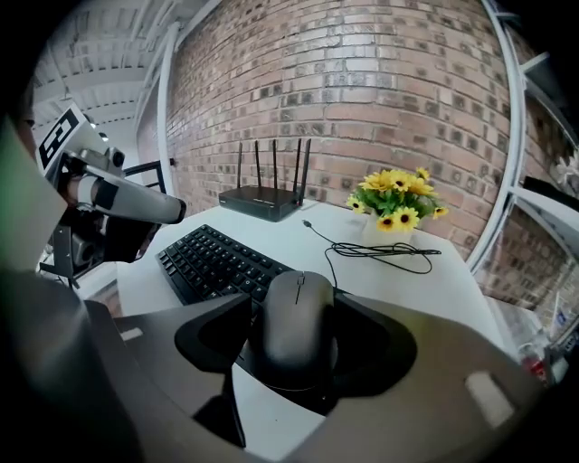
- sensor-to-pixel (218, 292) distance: 15 centimetres.
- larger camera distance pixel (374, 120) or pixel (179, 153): Pixel (179, 153).
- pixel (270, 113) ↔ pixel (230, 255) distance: 59 centimetres.
